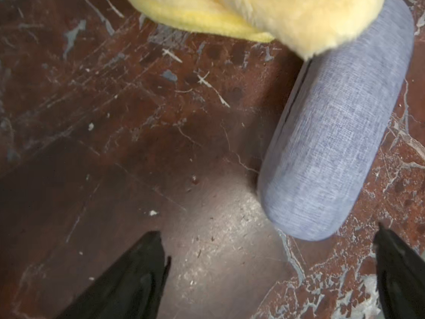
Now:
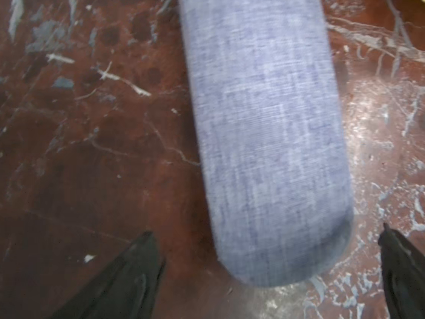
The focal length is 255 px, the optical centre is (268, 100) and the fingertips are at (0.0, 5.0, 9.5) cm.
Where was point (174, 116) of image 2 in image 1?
[242, 128]
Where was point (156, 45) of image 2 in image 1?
[244, 71]
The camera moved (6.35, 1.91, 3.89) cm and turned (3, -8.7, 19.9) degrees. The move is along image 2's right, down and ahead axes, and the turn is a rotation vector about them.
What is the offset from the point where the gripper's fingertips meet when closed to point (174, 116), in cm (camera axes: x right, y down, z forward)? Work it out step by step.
In image 1: (242, 128)
Lens distortion: small
Corrected for the turn = (242, 128) rotated by (-3, 8.7, -19.9) degrees = (293, 142)
Parallax in x = 293 - 174 = 119 px
Pixels from centre = 293 - 268 = 25 px
Depth = (focal length × move right - pixels from centre × move ahead) / parallax = (255 × 6.35 - 25 × 3.89) / 119 = (1619.25 - 97.25) / 119 = 1522 / 119 = 12.8 cm
Right of the camera = (x - centre x) × depth / focal length = (174 - 268) × 12.8 / 255 = -4.7 cm
Down from the camera = (y - centre y) × depth / focal length = (116 - 100) × 12.8 / 255 = 0.8 cm
From the fingertips = (right, down, depth) - fingertips = (-4.7, 0.8, 12.8) - (0.0, 5.0, 9.5) = (-4.7, -4.2, 3.3) cm
Is that point where the fingertips would close? no
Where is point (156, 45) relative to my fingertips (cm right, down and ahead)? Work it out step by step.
In image 1: (244, 71)
Lens distortion: small
Corrected for the turn = (244, 71) rotated by (-3, 8.7, -19.9) degrees = (276, 87)
Parallax in x = 276 - 156 = 120 px
Pixels from centre = 276 - 268 = 8 px
Depth = (focal length × move right - pixels from centre × move ahead) / parallax = (255 × 6.35 - 8 × 3.89) / 120 = (1619.25 - 31.12) / 120 = 1588.13 / 120 = 13.2 cm
Right of the camera = (x - centre x) × depth / focal length = (156 - 268) × 13.2 / 255 = -5.8 cm
Down from the camera = (y - centre y) × depth / focal length = (45 - 100) × 13.2 / 255 = -2.8 cm
From the fingertips = (right, down, depth) - fingertips = (-5.8, -2.8, 13.2) - (0.0, 5.0, 9.5) = (-5.8, -7.8, 3.7) cm
Is that point where the fingertips would close? no
